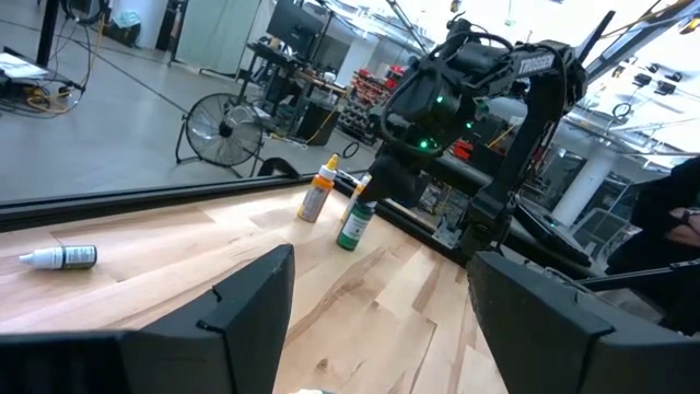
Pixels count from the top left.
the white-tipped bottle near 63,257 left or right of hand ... Left.
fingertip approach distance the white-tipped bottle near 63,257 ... 16.3 cm.
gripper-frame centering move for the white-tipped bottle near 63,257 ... Left 25.4 cm and down 9.1 cm.
